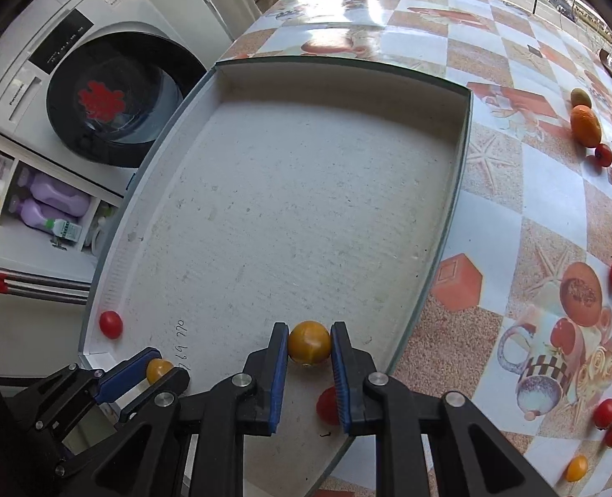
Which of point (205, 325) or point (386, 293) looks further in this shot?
point (205, 325)

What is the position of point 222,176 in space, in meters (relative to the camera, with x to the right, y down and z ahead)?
(-0.061, -0.053, 0.177)

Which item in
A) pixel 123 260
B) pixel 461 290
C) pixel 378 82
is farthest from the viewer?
pixel 123 260

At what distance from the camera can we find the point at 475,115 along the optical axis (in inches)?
5.54

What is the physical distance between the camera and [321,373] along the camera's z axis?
0.12 m

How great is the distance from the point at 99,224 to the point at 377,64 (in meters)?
0.96

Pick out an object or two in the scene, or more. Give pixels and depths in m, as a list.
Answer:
- front-loading washing machine (118, 102): 0.402 m
- glossy checkered tablecloth (523, 198): 0.119 m

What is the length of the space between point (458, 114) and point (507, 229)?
0.258 ft

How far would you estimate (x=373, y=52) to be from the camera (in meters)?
0.18

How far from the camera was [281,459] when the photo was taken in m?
0.12

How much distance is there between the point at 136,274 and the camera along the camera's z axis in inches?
7.15

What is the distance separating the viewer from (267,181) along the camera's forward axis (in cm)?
16.4

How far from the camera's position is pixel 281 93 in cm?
18.5

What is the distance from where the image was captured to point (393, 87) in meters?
0.14

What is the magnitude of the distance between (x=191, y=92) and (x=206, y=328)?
0.629 ft

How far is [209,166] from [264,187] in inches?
2.30

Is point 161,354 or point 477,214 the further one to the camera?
point 161,354

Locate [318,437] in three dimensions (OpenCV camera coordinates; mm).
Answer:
(7, 105, 115)
